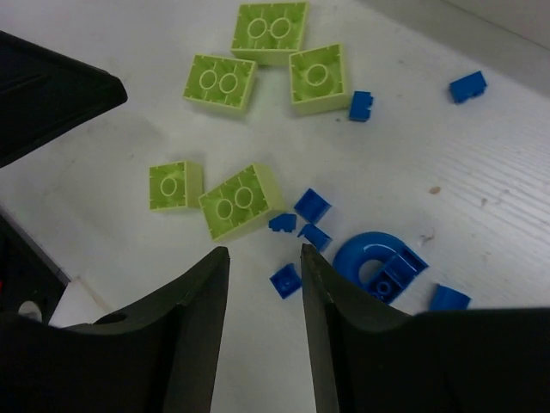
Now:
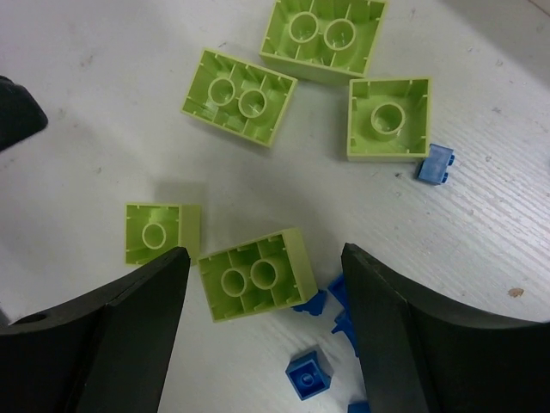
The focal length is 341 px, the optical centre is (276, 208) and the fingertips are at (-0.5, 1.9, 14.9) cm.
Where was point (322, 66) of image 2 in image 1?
[271, 50]
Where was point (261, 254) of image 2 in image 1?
[241, 184]
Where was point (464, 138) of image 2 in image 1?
[381, 84]
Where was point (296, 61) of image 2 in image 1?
[254, 50]
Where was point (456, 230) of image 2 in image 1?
[384, 152]
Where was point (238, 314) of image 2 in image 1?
[228, 230]
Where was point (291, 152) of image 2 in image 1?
[262, 117]
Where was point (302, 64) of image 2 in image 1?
[258, 51]
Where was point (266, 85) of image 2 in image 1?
[237, 70]
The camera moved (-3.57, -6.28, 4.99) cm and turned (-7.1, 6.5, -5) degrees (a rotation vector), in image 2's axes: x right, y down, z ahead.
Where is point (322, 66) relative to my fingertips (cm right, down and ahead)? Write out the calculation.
In image 1: (271, 50)
Lens distortion: small
With the camera's turn undone = (271, 50) rotated by (7.1, -6.5, 5) degrees = (247, -7)
Shift in x = 247 - 322 = -75 px
Pixels from centre = 247 - 276 = -29 px
Depth = (focal length * move right - pixels from centre * move ahead) / shift = (341 * (-3.57) - (-29) * 4.99) / (-75) = (-1217.37 - (-144.71)) / (-75) = -1072.66 / (-75) = 14.3 cm
Right of the camera = (x - centre x) * depth / focal length = (322 - 276) * 14.3 / 341 = 1.9 cm
Down from the camera = (y - centre y) * depth / focal length = (66 - 208) * 14.3 / 341 = -6.0 cm
Offset = (right, down, depth) - fingertips = (1.9, -6.0, 14.3) - (-0.5, 1.9, 14.9) = (2.4, -7.9, -0.6) cm
Between the fingers? no
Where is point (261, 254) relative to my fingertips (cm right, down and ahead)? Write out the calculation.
In image 1: (241, 184)
Lens distortion: small
With the camera's turn undone = (241, 184) rotated by (7.1, -6.5, 5) degrees = (205, 135)
Shift in y = 135 - 254 = -119 px
Pixels from centre = 135 - 208 = -73 px
Depth = (focal length * move down - pixels from centre * move ahead) / shift = (341 * (-6.28) - (-73) * 4.99) / (-119) = (-2141.48 - (-364.27)) / (-119) = -1777.21 / (-119) = 14.9 cm
Right of the camera = (x - centre x) * depth / focal length = (261 - 276) * 14.9 / 341 = -0.7 cm
Down from the camera = (y - centre y) * depth / focal length = (254 - 208) * 14.9 / 341 = 2.0 cm
Offset = (right, down, depth) - fingertips = (-0.7, 2.0, 14.9) - (-0.5, 1.9, 14.9) = (-0.2, 0.1, 0.0) cm
Between the fingers? yes
